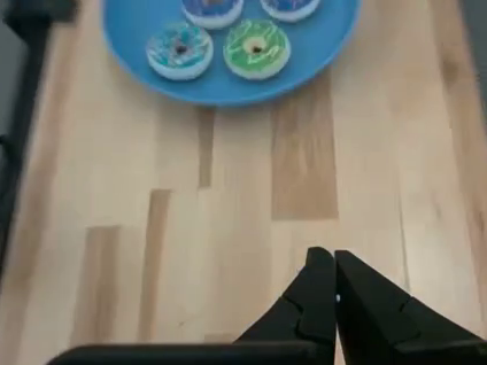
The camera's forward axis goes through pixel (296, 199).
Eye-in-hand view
1. Identify the blue-iced sprinkled donut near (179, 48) and give its position relative to the camera as x, y, z in cm, using the axes x right, y down, z forward.
(-8.7, -11.2, 27.5)
